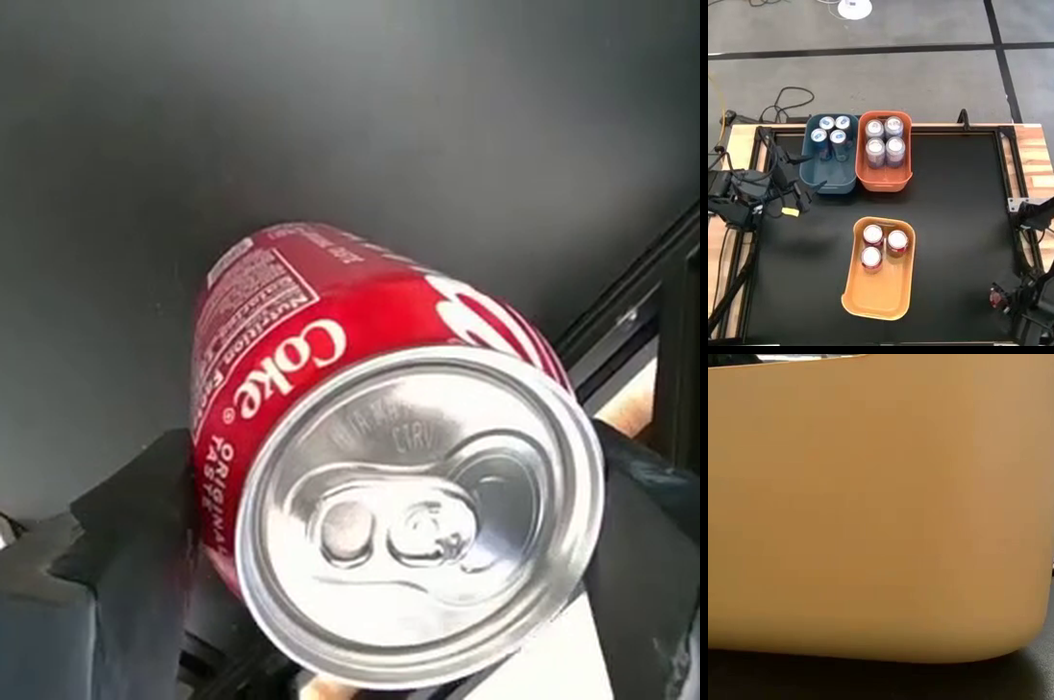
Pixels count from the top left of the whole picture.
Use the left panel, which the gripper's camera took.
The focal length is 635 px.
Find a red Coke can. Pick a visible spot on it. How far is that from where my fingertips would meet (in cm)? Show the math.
Where the fingertips would meet: at (358, 462), depth ≈ 10.9 cm
Red Coke can: at (395, 439), depth ≈ 8.0 cm
Ahead = object depth - fingertip depth = 8.0 - 10.9 = -2.9 cm
Right of the fingertips ≈ 0.2 cm
Down from the fingertips ≈ -0.8 cm
Total distance = sqrt(ahead^2 + right^2 + down^2) = sqrt((-2.9)^2 + 0.2^2 + (-0.8)^2) = 3.0 cm
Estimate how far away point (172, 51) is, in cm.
17.5
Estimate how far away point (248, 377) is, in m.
0.086
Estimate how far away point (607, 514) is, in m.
0.082
